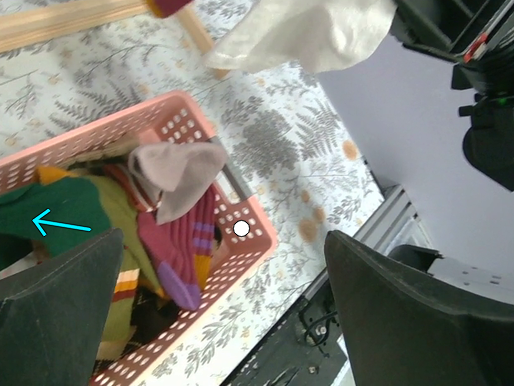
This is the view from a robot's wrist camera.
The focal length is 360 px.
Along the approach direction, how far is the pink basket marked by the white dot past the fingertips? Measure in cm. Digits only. 16.0
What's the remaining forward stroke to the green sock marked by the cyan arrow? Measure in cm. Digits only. 4.1
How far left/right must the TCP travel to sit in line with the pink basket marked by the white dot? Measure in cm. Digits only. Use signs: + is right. 1.6
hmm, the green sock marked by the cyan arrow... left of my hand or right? left
